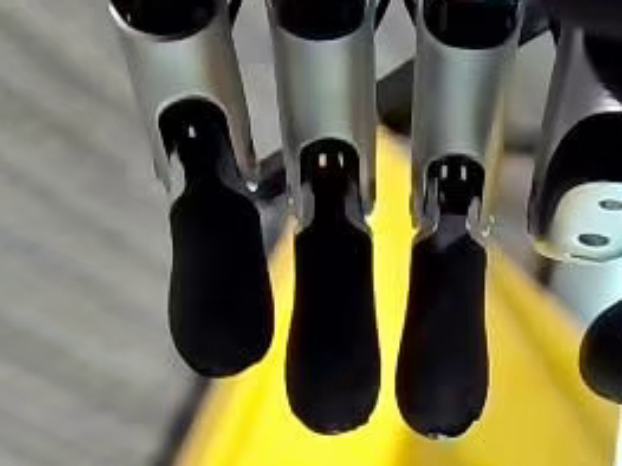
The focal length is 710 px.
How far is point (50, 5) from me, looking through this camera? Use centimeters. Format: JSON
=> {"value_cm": 76.2}
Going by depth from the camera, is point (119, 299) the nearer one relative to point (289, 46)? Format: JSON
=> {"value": false}
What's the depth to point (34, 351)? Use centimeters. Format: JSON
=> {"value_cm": 64.4}
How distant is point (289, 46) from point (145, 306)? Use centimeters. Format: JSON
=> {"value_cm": 60.4}
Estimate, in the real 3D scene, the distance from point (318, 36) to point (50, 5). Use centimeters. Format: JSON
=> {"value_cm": 69.9}
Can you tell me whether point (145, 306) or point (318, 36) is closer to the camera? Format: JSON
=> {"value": "point (318, 36)"}
